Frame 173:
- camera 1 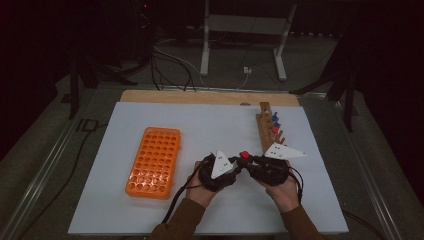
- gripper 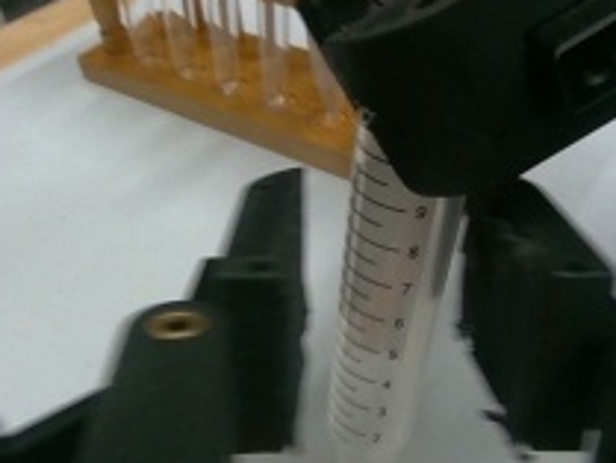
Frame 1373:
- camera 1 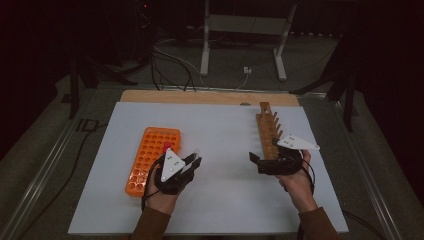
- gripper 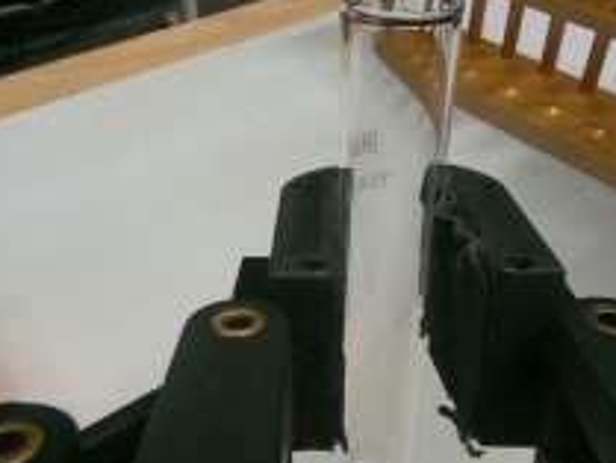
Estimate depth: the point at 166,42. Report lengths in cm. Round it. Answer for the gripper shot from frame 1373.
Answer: 52
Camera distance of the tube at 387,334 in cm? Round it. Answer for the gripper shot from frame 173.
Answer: 9
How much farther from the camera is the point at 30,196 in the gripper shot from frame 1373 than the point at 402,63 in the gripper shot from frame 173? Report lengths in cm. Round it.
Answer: 28
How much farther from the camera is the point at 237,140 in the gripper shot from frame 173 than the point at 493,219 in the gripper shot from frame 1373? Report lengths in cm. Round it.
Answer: 23
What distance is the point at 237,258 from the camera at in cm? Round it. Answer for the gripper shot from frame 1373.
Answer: 30
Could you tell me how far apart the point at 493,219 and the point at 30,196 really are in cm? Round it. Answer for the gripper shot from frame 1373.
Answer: 31
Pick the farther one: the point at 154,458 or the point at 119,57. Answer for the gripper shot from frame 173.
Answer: point at 119,57
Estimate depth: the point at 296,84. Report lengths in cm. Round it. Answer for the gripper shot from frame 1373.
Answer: 43
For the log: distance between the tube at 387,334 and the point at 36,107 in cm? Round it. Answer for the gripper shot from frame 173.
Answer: 32
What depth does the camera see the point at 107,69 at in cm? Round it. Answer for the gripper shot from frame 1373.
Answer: 49
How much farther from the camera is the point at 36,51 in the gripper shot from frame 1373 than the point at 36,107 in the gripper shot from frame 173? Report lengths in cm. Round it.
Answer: 147
